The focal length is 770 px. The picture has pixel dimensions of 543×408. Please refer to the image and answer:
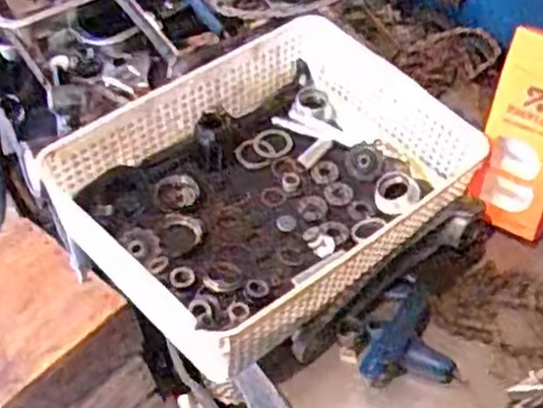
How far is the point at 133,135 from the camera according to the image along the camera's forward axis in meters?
0.728

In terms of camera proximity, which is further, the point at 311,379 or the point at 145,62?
the point at 145,62

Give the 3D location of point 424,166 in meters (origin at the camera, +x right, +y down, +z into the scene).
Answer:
(0.153, -0.038, 0.761)

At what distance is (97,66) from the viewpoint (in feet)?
3.134

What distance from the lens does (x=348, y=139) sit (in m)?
0.774

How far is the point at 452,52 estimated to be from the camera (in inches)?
33.99

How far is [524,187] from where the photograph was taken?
27.40 inches

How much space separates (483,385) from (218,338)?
22.7cm

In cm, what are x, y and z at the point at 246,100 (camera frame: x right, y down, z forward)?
(-2.5, -10.7, 80.2)

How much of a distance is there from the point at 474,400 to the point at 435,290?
107 mm

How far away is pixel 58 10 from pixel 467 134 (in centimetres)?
51.8

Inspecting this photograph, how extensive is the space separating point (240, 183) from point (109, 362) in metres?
0.659

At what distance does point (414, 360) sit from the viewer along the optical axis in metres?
0.633

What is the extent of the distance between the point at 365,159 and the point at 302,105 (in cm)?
9.0

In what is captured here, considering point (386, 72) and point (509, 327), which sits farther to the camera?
point (386, 72)

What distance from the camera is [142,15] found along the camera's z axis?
34.93 inches

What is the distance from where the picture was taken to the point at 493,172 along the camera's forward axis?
0.707 meters

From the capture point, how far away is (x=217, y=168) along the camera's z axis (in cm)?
75.6

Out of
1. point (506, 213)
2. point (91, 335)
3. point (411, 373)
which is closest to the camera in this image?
point (411, 373)

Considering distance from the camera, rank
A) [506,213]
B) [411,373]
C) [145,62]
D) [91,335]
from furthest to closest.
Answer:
[91,335], [145,62], [506,213], [411,373]

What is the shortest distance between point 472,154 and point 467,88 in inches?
6.20

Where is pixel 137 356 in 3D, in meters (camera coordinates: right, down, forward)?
(-0.222, 0.253, 1.300)

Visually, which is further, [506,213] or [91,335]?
[91,335]
